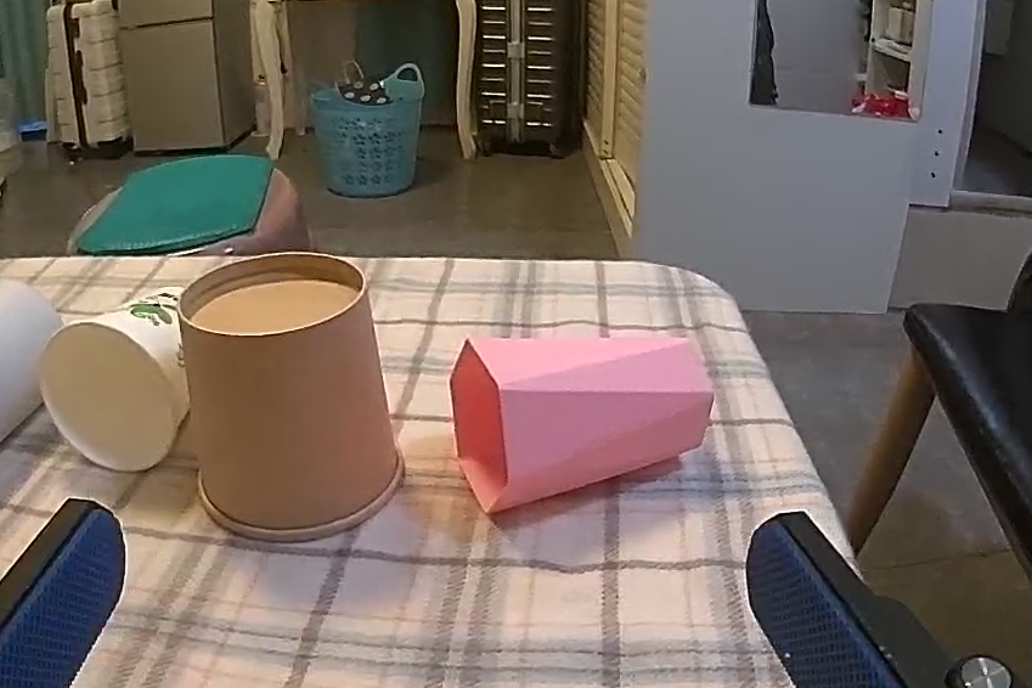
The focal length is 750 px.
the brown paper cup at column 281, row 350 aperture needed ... 7 centimetres
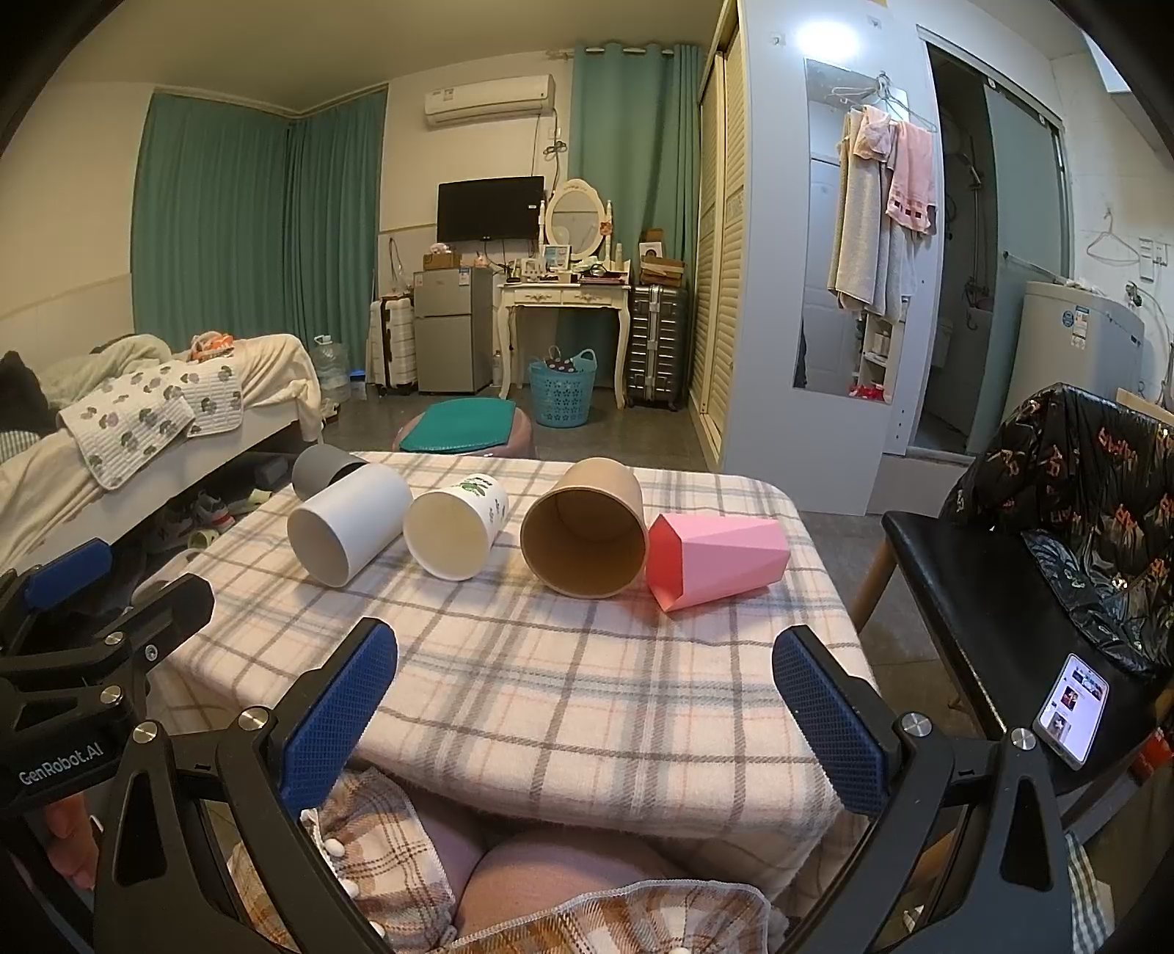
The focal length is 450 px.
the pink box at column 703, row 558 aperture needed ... 6 centimetres
